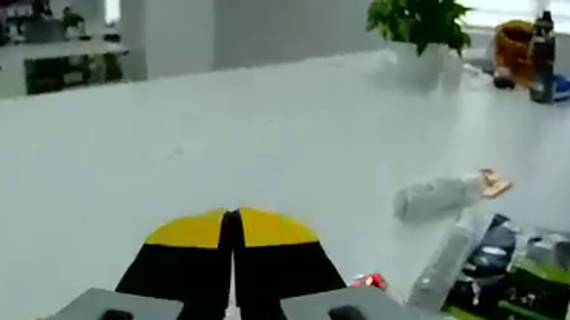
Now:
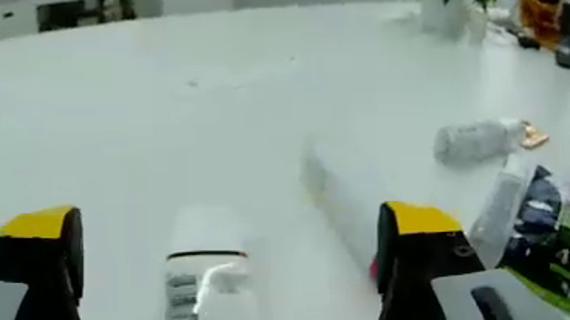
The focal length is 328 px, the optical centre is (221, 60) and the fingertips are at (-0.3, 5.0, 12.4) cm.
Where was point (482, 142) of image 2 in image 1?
[439, 199]
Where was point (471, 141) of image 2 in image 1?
[428, 199]
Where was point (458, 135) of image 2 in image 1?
[414, 195]
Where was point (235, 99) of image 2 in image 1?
[218, 167]
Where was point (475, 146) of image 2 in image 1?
[431, 203]
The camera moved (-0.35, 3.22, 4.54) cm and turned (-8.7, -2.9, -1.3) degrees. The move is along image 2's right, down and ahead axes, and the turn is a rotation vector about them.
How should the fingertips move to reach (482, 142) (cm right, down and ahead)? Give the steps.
In image 1: (439, 199)
Lens distortion: too large to triangulate
Depth ≈ 22.2 cm
Right of the camera ≈ 23.8 cm
Down from the camera ≈ 7.5 cm
Offset = (right, down, depth) - fingertips = (23.8, 7.5, 22.2) - (-0.3, 5.0, 12.4) = (24.1, 2.5, 9.8) cm
Would the fingertips close on that exact spot? no
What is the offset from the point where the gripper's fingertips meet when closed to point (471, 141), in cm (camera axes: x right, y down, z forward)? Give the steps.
In image 1: (428, 199)
Lens distortion: too large to triangulate
Depth ≈ 22.2 cm
Right of the camera ≈ 22.2 cm
Down from the camera ≈ 7.2 cm
Offset = (right, down, depth) - fingertips = (22.2, 7.2, 22.2) - (-0.3, 5.0, 12.4) = (22.5, 2.2, 9.8) cm
Would the fingertips close on that exact spot? no
